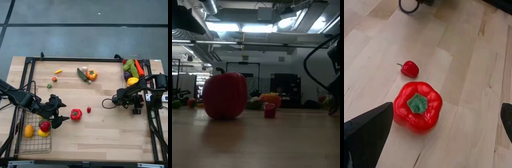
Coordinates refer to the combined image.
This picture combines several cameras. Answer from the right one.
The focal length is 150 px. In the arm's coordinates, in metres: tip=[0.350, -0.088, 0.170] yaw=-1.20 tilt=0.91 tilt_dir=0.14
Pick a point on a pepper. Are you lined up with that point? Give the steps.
Pepper: at (417, 105)
Going straight down, the gripper lands at: (407, 147)
Offset right in the image: about -0.001 m
Offset up in the image: about 0.045 m
Image right, in the arm's axes = (cos(yaw), sin(yaw)) = (cos(-1.20), sin(-1.20)) = (0.362, -0.932)
Image up, in the arm's axes = (-sin(yaw), cos(yaw)) = (0.932, 0.362)
Move = offset right * image right + offset up * image up = -0.001 * (0.362, -0.932) + 0.045 * (0.932, 0.362) = (0.042, 0.017) m
Target = tip + move = (0.350, -0.088) + (0.042, 0.017) = (0.392, -0.071) m
Length of the move = sqrt(0.042^2 + 0.017^2) = 0.045 m
Lined up (within 0.02 m)? 0.045 >= 0.02, so no
